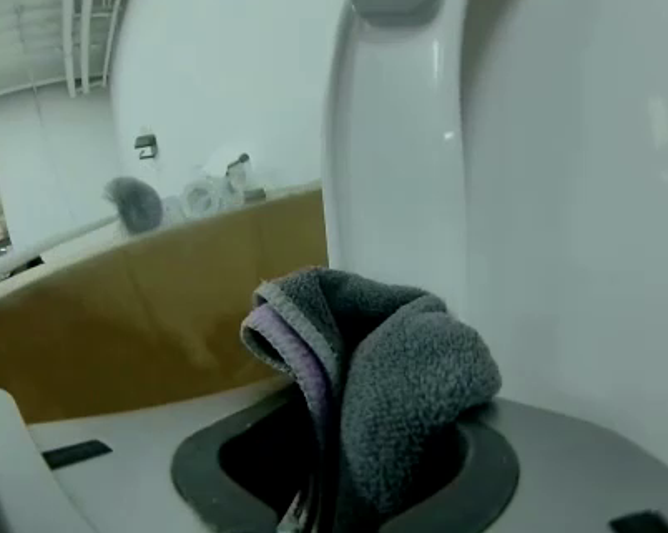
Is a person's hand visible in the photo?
No, none is visible.
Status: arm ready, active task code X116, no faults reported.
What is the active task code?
X116
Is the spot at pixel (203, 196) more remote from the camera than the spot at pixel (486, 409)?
Yes.
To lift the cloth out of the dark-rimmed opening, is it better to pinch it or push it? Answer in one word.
Pinch
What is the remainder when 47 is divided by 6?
The remainder is 5.
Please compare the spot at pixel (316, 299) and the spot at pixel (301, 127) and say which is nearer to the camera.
The spot at pixel (316, 299).
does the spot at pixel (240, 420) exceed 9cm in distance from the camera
No.
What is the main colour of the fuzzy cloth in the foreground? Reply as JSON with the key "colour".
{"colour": "grey"}
